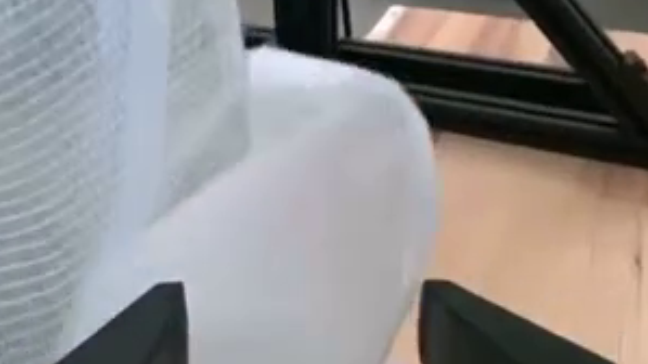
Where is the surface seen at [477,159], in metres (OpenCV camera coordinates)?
(0.093, -0.014, 0.450)

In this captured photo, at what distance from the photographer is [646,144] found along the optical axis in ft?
1.42

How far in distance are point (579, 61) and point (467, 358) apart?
1.208 feet

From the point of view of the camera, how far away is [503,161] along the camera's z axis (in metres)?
0.45

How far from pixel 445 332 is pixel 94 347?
0.150 feet

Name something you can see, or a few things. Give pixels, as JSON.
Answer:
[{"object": "loose mesh", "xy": [191, 141]}]

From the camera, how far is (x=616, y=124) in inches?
17.51

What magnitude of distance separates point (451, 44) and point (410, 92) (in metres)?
0.10

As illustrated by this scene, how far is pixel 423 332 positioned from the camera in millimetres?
105

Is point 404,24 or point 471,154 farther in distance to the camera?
point 404,24

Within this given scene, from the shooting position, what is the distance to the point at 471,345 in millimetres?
88

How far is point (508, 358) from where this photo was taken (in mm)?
80

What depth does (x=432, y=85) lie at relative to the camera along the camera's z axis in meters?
0.51

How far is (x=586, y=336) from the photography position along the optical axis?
1.106 ft

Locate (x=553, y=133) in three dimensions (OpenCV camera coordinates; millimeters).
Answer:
(138, -29, 450)

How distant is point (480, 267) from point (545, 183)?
8.5 centimetres

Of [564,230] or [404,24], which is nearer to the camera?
[564,230]
